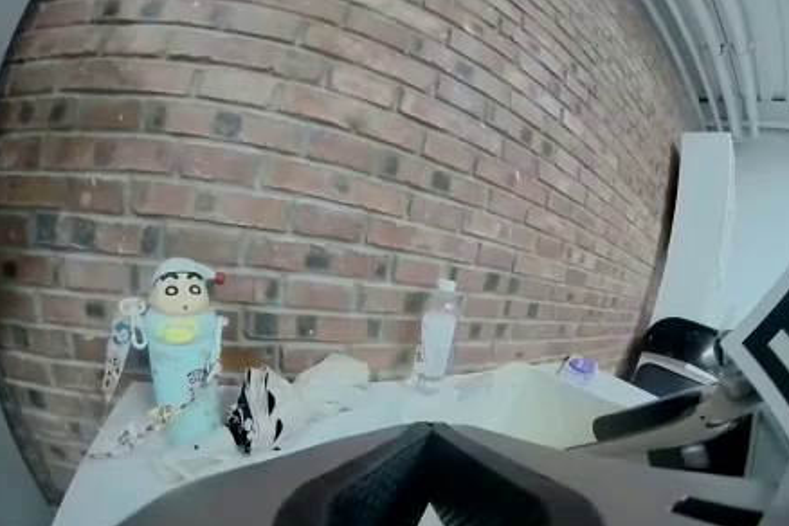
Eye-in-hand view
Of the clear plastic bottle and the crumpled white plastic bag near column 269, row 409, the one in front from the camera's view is the crumpled white plastic bag.
